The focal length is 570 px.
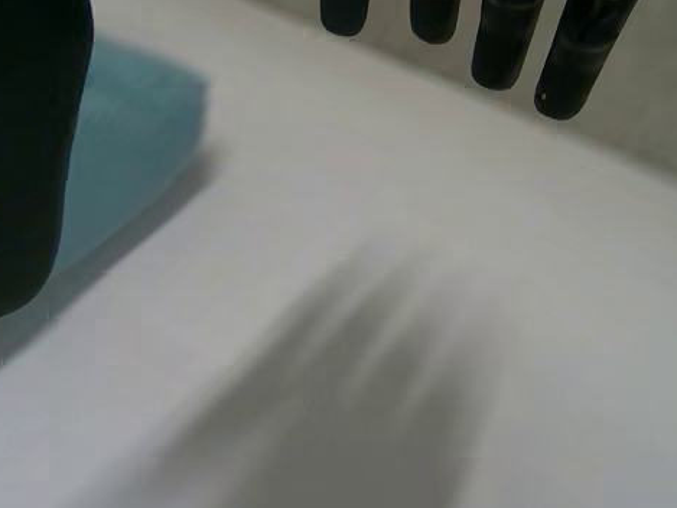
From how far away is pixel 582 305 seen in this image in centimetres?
33.9

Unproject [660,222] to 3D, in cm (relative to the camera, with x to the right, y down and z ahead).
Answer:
(27.4, -2.7, 48.9)

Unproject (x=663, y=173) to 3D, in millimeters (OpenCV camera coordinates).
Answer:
(348, -86, 615)

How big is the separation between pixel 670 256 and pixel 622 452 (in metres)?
0.236

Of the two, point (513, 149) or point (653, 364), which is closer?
point (653, 364)

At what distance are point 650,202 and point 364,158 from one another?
0.287m

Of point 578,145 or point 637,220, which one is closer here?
point 637,220

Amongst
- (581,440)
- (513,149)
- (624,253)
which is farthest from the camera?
(513,149)

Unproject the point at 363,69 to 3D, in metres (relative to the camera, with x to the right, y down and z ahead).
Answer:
(0.026, -0.200, 0.615)

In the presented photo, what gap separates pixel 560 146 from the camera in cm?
59.0

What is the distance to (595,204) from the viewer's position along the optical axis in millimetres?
478

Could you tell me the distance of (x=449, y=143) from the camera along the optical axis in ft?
1.641

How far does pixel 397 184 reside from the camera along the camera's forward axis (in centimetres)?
40.1

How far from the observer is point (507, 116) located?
0.630 meters

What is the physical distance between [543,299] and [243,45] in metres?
0.403

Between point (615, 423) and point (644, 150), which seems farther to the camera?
point (644, 150)

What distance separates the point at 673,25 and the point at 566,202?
25.2cm

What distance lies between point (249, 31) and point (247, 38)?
0.028 metres

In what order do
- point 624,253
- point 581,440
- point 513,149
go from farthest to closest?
1. point 513,149
2. point 624,253
3. point 581,440

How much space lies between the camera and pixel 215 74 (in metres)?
0.487

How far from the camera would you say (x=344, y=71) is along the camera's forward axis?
0.589 metres

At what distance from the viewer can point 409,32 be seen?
0.679 meters

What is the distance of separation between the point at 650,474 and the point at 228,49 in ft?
1.602
